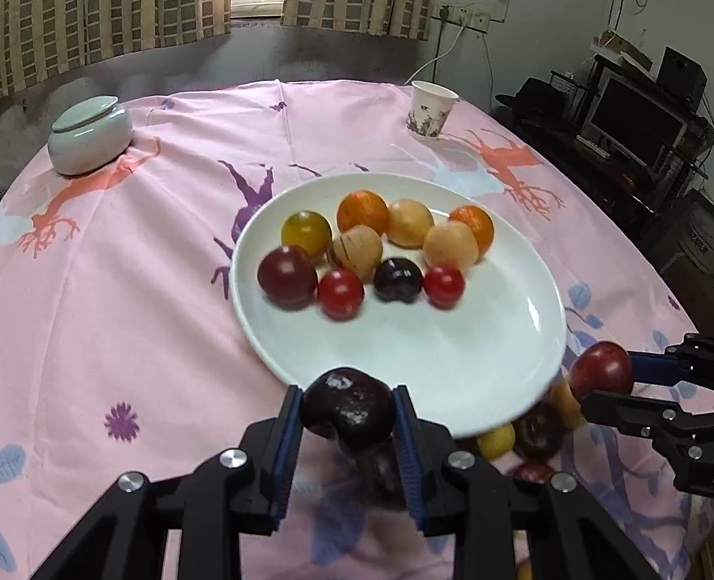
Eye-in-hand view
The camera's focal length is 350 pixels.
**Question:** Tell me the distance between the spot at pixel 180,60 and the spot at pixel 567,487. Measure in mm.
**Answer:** Just about 1229 millimeters.

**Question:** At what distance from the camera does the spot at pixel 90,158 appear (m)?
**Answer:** Maybe 0.339 meters.

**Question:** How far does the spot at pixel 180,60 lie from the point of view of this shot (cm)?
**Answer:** I'd estimate 80.3 centimeters.

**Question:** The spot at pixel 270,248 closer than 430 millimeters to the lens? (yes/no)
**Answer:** yes

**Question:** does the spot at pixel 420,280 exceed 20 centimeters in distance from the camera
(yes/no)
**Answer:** yes

